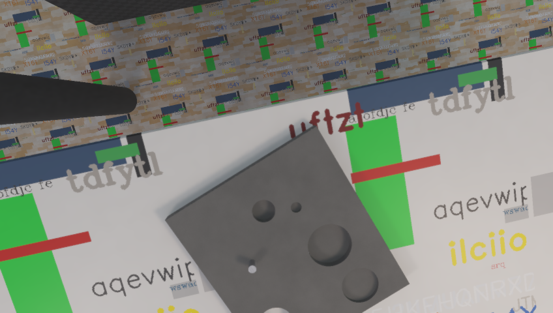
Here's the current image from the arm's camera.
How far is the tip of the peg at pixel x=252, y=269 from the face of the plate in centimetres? approx. 1.4 cm
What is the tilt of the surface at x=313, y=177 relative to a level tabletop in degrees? approx. 0 deg
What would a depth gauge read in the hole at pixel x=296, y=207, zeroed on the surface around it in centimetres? approx. 0.4 cm
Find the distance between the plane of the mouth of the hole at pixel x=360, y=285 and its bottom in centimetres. approx. 0.5 cm
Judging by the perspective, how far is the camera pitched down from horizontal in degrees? approx. 80 deg
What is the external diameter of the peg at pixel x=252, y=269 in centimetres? approx. 0.8 cm
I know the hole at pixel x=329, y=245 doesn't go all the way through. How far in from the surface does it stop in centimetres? approx. 0.9 cm
